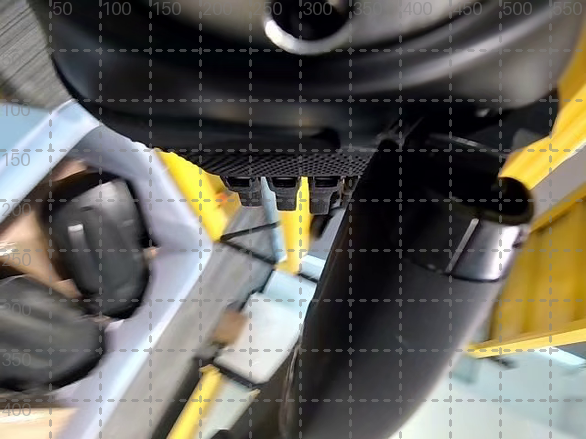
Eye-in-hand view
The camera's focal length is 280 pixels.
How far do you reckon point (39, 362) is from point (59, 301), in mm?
Approximately 97 millimeters
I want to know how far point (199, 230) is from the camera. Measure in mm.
Approximately 574 millimeters
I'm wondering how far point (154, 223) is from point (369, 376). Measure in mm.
Approximately 540 millimeters
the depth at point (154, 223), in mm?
Approximately 513 millimeters
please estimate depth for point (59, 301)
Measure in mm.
Approximately 430 millimeters
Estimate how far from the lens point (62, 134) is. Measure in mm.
Approximately 273 millimeters
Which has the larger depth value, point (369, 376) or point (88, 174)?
Point (88, 174)
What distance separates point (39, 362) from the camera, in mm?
Approximately 420 millimeters
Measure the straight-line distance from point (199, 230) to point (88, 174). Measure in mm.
Approximately 213 millimeters
